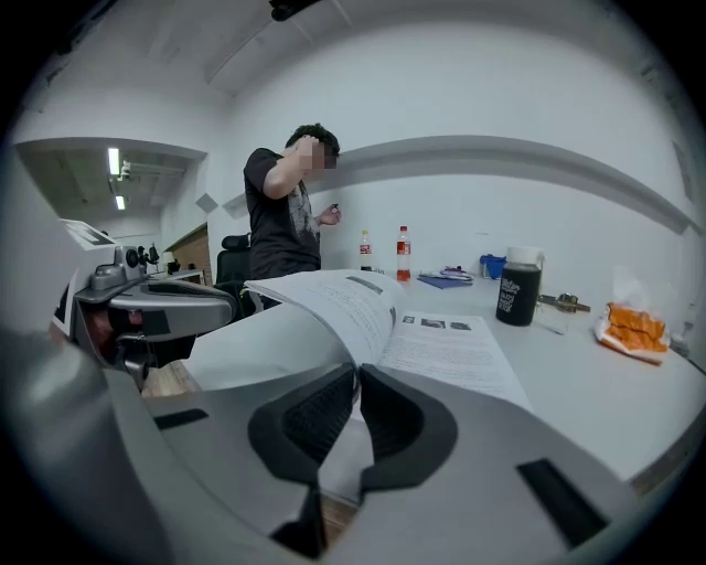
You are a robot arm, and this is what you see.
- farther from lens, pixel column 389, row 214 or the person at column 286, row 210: pixel column 389, row 214
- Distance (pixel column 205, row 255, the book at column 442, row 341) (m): 3.21
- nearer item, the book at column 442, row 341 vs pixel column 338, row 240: book at column 442, row 341
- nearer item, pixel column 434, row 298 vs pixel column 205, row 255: pixel column 434, row 298
